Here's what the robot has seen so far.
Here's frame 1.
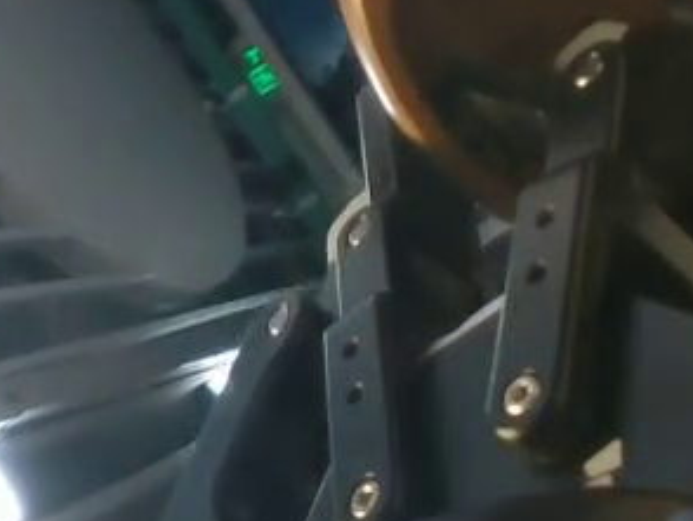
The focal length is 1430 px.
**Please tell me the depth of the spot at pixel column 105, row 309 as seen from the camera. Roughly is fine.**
Approx. 11 feet

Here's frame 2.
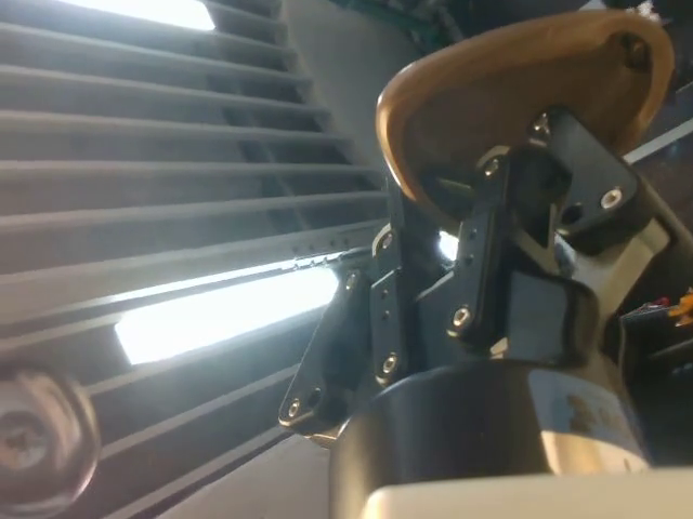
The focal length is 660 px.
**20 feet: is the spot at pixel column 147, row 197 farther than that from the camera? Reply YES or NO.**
NO

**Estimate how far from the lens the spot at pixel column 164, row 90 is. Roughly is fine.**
Approx. 9 feet

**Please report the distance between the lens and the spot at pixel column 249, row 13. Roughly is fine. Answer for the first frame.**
Approx. 15 feet

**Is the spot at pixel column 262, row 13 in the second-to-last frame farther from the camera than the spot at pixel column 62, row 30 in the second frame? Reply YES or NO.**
YES

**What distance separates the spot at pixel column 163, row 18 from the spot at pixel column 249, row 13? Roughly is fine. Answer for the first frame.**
Approx. 1 foot

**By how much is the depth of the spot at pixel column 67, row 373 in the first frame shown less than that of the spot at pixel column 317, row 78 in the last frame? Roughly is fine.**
2 feet

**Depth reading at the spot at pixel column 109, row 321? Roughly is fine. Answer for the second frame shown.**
Approx. 6 feet

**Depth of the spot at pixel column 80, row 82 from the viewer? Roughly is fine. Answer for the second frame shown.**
Approx. 8 feet

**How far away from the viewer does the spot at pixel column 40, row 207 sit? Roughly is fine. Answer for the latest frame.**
Approx. 7 feet

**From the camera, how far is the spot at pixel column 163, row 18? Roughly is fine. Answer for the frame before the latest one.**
Approx. 15 feet

